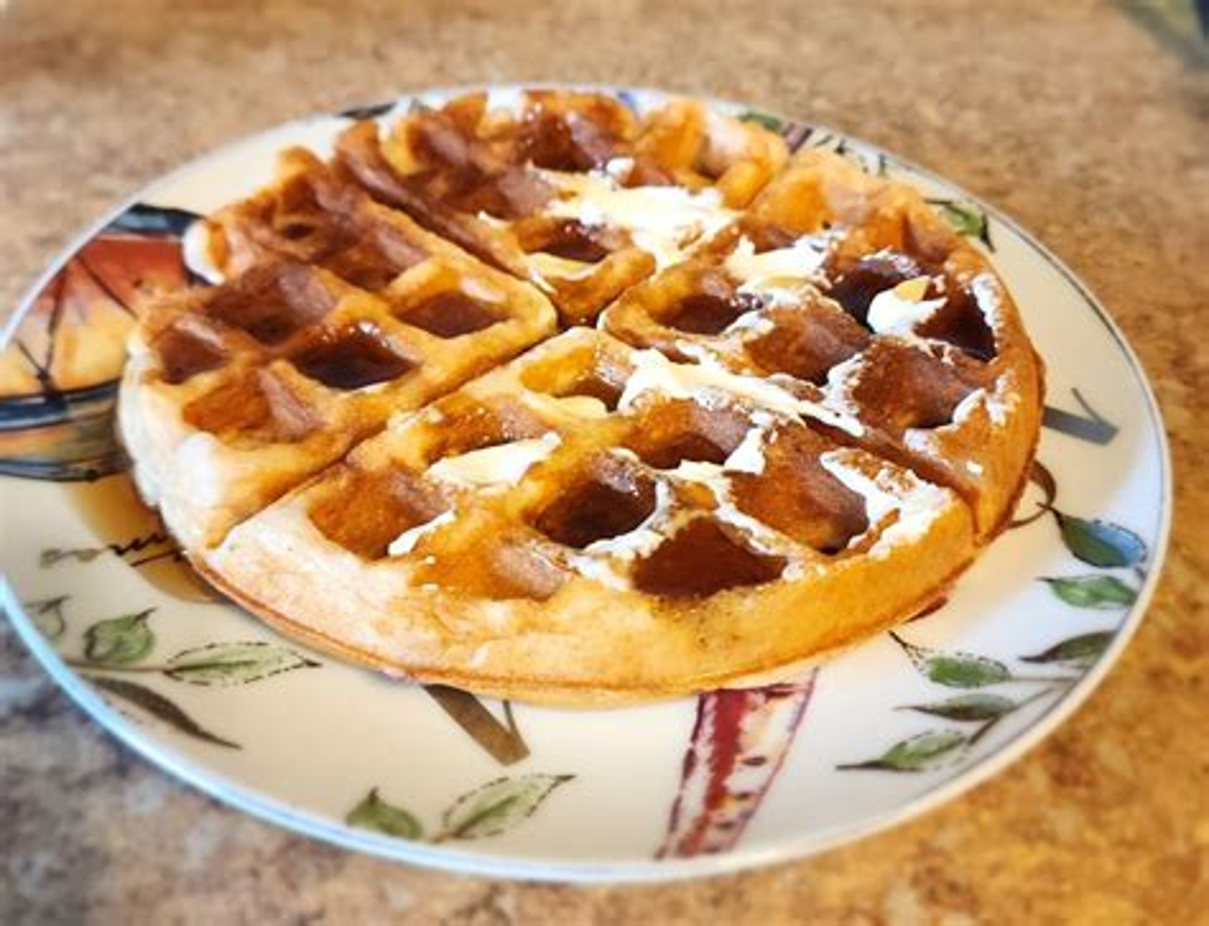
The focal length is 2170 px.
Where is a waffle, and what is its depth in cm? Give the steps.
Location: (572, 437)
Edge pixels: (128, 399), (1039, 406)
Span in pixels = sqrt((1039 - 128)^2 + (406 - 399)^2) = 911 px
Real span ≈ 18.3 cm
Depth = focal length * real span / span in pixels = 2170 * 18.3 / 911 = 43.6 cm
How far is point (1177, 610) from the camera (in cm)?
44.7
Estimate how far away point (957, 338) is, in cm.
46.6
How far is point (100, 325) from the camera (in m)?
0.47
